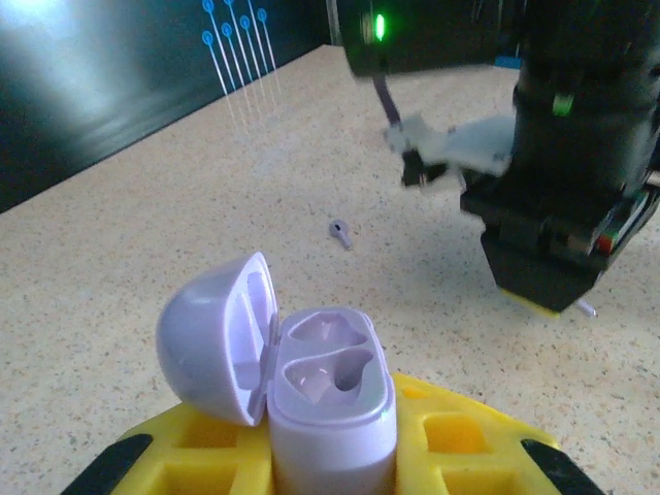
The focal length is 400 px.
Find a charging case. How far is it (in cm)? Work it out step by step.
Position in the image: (312, 370)
Edge pixels: (193, 280), (393, 472)
Apparent size = √((393 - 193)² + (472 - 280)²) = 277 px
Real size ≈ 4.4 cm
Depth = focal length × real size / apparent size = 400 × 4.4 / 277 = 6.4 cm
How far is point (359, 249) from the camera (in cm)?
34.1
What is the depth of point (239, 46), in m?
0.63
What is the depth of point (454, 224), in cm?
34.6
